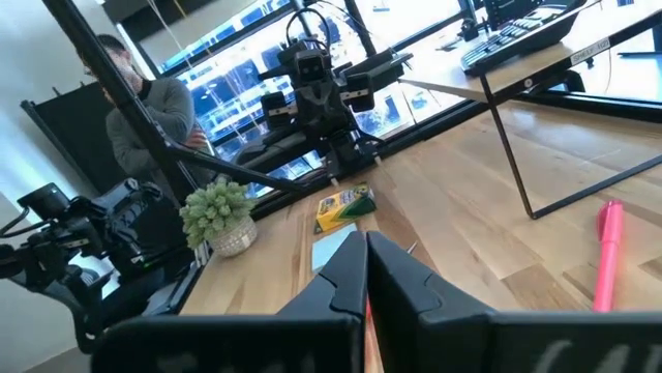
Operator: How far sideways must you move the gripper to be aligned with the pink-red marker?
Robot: 24.0 cm right
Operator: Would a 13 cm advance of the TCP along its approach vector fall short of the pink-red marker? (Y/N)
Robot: Y
